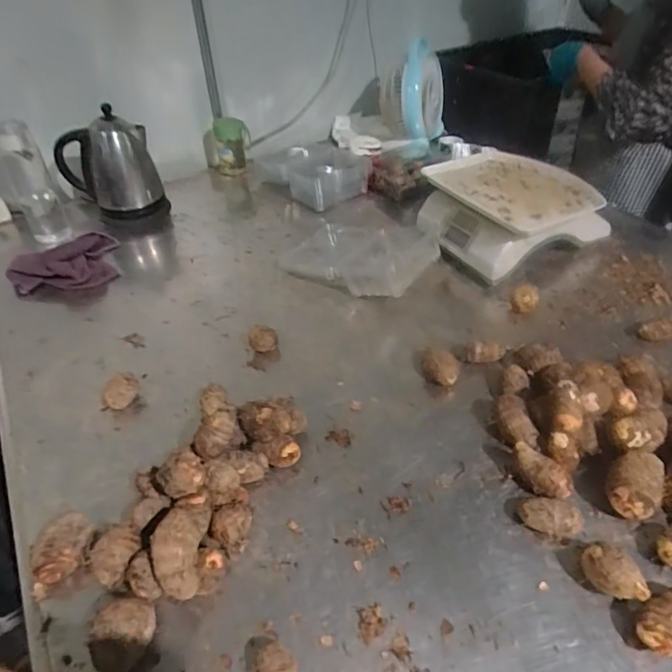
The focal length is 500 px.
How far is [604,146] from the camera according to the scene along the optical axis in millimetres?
1055

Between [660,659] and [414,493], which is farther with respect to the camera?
[414,493]

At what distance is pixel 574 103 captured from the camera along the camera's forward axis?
1219 mm

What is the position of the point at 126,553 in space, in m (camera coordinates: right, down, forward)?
(-0.216, 0.224, 0.516)

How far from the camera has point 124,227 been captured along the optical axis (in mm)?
1085

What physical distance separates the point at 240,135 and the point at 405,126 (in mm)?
422

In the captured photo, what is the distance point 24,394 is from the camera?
28.96 inches

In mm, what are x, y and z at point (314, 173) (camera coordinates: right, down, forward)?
(-50, -380, 1169)

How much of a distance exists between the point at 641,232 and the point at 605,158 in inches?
6.83

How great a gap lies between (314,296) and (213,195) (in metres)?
0.535

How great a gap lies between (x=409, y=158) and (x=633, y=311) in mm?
614

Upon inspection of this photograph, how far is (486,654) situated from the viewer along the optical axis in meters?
0.466

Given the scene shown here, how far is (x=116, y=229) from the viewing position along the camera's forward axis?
42.97 inches

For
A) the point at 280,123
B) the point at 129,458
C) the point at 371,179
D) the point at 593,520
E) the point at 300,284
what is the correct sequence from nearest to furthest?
the point at 593,520
the point at 129,458
the point at 300,284
the point at 371,179
the point at 280,123

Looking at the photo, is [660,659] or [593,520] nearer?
[660,659]

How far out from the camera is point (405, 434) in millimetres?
654

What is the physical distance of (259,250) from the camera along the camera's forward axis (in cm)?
100.2

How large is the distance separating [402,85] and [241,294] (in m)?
0.739

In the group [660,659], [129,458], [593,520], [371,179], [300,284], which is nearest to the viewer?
[660,659]

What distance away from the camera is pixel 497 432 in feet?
2.102

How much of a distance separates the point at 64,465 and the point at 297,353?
34.9 cm

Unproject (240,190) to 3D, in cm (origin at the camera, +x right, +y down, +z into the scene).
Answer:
(-23.5, -35.8, 123.6)

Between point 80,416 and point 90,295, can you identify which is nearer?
point 80,416
